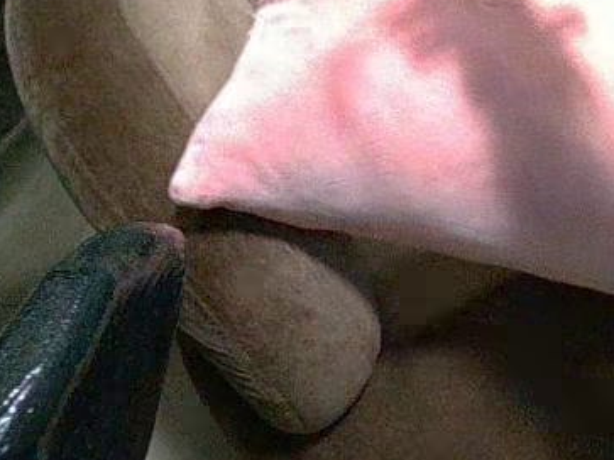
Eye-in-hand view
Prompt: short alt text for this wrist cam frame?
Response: Pink and white pillow on brown upholstery

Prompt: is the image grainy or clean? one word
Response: Grainy

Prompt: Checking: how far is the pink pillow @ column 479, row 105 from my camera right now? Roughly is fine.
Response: approximately 42 centimeters

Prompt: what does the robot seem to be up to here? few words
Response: Reaching for a pillow

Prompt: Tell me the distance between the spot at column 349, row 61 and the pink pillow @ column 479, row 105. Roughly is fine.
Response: approximately 9 centimeters

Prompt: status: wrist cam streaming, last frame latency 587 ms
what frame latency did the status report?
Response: 587 ms

